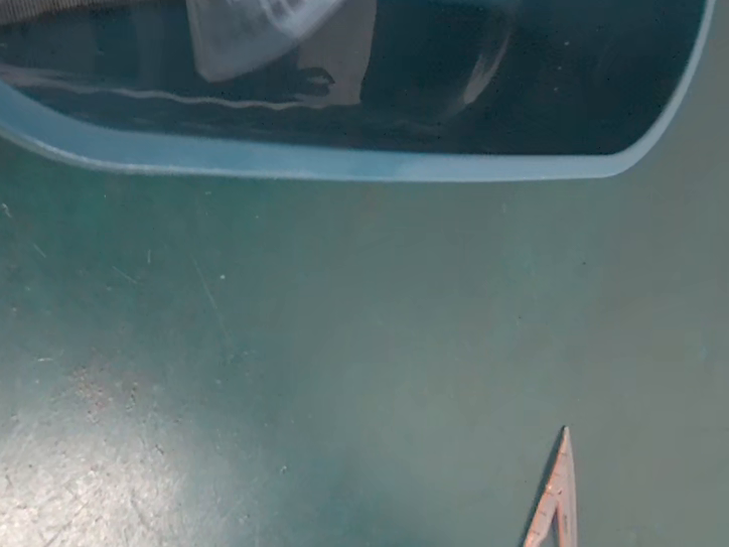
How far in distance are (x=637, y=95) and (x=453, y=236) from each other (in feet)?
0.234

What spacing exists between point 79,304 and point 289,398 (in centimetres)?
8.4

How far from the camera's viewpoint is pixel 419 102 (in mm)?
244

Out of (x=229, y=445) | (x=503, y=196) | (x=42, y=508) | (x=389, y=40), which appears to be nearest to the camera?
(x=42, y=508)

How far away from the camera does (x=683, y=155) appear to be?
0.407 meters

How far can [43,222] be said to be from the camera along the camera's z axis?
0.157 meters

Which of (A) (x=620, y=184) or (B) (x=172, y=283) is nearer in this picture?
(B) (x=172, y=283)

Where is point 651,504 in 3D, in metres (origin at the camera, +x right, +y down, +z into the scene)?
(0.174, 0.139, 0.470)

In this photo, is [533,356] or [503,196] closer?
[503,196]

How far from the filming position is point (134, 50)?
17.0 cm

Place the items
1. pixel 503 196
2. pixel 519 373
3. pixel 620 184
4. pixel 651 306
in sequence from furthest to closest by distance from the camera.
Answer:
pixel 651 306 → pixel 620 184 → pixel 519 373 → pixel 503 196

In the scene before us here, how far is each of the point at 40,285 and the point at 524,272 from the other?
216mm

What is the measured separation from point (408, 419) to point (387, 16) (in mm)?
136

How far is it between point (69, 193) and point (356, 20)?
103 millimetres

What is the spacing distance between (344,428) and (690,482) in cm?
34.9

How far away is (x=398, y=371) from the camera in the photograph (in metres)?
0.267

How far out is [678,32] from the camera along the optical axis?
0.239m

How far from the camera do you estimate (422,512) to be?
0.293 m

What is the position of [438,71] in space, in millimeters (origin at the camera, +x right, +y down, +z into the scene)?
(21, -61, 250)

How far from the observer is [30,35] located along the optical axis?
15.0 cm

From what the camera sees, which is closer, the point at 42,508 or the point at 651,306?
the point at 42,508

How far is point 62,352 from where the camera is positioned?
164 millimetres

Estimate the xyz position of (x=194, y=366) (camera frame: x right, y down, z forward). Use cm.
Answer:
(-5.1, 2.6, 19.6)
